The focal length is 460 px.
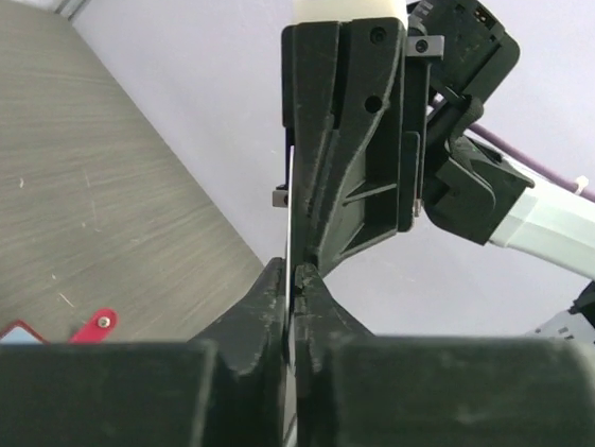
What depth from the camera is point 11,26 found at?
619mm

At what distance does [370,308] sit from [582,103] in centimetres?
44.4

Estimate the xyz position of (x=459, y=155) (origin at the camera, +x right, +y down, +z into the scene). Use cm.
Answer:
(10.6, -4.4, 29.8)

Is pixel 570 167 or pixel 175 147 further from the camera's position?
pixel 175 147

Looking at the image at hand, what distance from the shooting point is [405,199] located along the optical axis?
22.4 cm

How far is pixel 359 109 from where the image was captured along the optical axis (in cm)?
19.4

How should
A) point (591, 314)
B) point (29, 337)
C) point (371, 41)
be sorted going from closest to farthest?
point (371, 41) < point (29, 337) < point (591, 314)

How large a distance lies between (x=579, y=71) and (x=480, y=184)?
467 mm

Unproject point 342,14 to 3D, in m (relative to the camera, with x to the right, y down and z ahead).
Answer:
(0.021, -0.097, 0.210)

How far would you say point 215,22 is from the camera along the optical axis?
0.724m

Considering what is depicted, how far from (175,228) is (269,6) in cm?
37.1

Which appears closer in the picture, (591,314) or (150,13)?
(591,314)

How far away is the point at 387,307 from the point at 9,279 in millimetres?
568

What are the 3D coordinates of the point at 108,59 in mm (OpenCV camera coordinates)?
(-324, -280, 777)

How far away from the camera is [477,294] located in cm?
73.7

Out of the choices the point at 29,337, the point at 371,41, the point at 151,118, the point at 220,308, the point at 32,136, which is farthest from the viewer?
the point at 151,118

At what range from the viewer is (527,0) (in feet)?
2.050

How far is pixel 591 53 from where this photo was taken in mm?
622

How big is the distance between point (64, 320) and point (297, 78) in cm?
31.9

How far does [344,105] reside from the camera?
196 millimetres

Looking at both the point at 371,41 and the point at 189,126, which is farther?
the point at 189,126

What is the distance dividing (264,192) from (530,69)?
0.437 metres

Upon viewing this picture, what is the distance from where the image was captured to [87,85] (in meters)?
0.683
